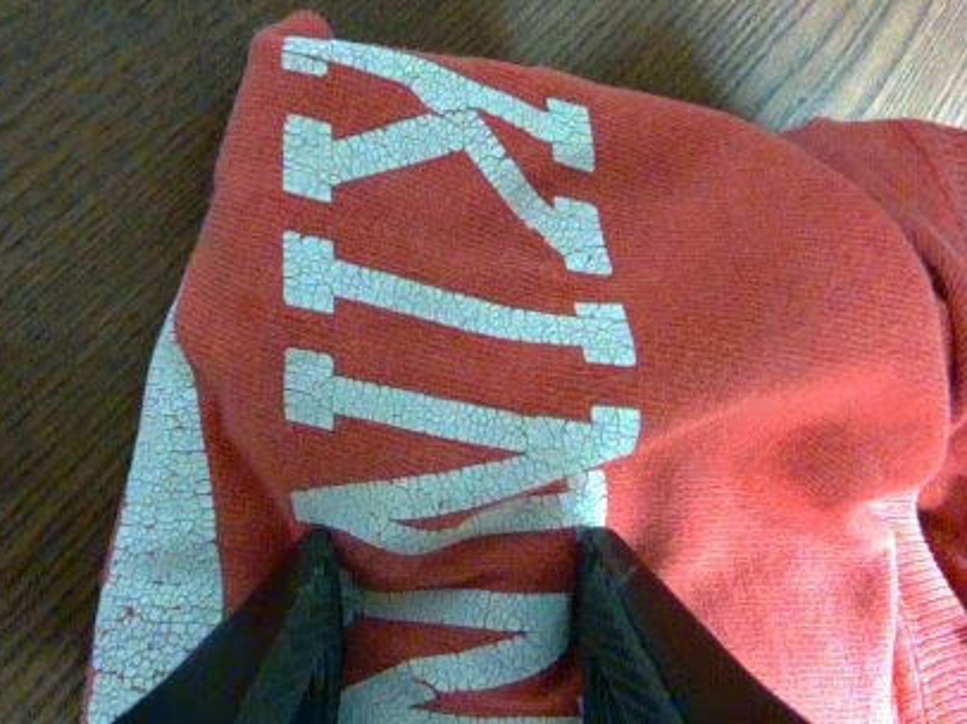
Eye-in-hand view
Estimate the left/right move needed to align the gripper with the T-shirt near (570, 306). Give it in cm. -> Approximately 1.4 centimeters right.
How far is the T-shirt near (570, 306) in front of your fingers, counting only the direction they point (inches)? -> Still 0.5 inches.
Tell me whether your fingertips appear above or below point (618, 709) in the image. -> The fingertips appear above point (618, 709) in the image.
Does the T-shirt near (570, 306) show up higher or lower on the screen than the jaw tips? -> The T-shirt near (570, 306) is higher in the image.
